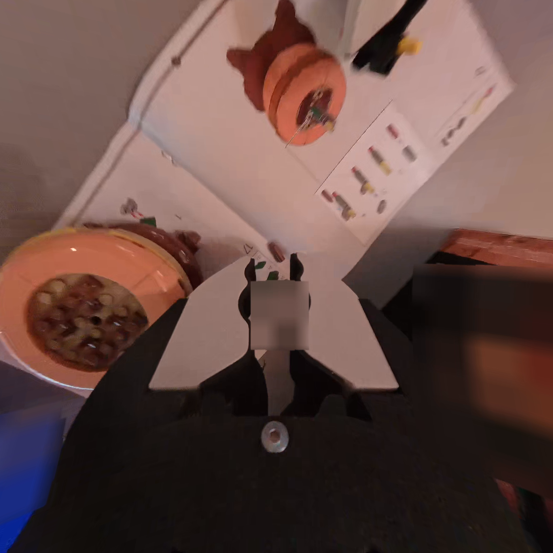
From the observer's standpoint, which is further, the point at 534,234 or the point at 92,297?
the point at 534,234

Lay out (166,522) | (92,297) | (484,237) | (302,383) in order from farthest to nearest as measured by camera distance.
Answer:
(484,237)
(92,297)
(302,383)
(166,522)

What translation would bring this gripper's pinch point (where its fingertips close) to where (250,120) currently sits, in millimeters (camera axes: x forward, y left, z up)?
(5, 15, 89)

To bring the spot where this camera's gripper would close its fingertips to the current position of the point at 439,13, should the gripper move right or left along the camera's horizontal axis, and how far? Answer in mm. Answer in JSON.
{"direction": "right", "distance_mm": 105}

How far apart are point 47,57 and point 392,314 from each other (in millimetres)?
278

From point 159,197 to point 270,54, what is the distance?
11.0 centimetres

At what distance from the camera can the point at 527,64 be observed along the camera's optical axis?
0.16 m

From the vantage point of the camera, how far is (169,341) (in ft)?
0.25

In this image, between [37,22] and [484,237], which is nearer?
[37,22]

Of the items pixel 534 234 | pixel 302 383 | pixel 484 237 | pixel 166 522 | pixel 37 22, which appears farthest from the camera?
pixel 534 234

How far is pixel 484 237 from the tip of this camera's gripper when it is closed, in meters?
0.16

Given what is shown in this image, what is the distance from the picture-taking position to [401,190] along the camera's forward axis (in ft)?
0.58

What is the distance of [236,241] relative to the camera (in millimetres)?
171

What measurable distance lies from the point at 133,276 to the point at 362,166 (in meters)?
0.16

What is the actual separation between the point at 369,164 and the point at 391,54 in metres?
0.08

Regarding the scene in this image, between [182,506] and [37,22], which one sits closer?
[182,506]

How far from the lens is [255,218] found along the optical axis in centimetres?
16.7

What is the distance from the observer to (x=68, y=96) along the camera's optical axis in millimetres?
133

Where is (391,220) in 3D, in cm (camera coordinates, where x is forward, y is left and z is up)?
(18.4, -9.2, 4.4)

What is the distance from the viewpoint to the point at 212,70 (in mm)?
138

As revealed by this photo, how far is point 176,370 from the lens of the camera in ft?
0.22

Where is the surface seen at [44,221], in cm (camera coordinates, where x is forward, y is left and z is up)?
(15.0, 15.0, 3.5)

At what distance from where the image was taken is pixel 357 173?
169 mm

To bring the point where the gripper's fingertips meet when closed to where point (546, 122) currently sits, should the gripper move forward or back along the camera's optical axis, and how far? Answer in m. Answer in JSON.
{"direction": "forward", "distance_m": 0.035}

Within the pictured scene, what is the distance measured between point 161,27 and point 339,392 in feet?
0.66

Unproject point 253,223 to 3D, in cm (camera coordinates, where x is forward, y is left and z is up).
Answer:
(16.8, 1.6, 3.8)

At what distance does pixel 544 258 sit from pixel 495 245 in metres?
0.03
